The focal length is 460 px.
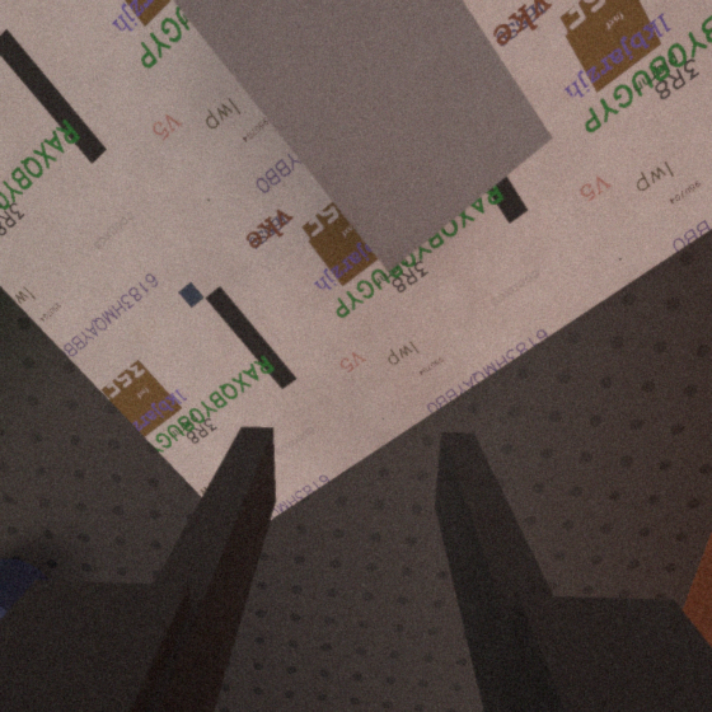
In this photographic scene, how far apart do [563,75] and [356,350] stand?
6.6 centimetres

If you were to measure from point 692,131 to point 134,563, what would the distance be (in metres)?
0.179

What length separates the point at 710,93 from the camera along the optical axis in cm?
8.5

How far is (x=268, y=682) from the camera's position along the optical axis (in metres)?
0.154

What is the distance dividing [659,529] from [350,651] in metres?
0.102

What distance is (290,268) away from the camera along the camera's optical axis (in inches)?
3.82

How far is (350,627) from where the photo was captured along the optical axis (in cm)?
14.6

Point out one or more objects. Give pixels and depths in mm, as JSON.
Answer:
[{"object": "block", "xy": [380, 104], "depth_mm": 61}]

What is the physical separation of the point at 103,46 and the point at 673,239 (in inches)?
4.62

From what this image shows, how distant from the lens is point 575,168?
0.294 ft

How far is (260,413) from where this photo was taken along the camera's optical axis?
0.107 meters

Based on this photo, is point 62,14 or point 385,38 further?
point 62,14

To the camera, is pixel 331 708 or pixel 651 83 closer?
pixel 651 83

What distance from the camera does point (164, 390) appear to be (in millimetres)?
106

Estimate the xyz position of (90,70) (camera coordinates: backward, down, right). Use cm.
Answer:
(-8.8, -5.5, -5.1)

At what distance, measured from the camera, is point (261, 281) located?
0.098 metres

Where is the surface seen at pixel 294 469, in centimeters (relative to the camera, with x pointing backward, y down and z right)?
(-11.1, 2.8, -1.5)

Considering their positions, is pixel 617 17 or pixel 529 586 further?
pixel 617 17
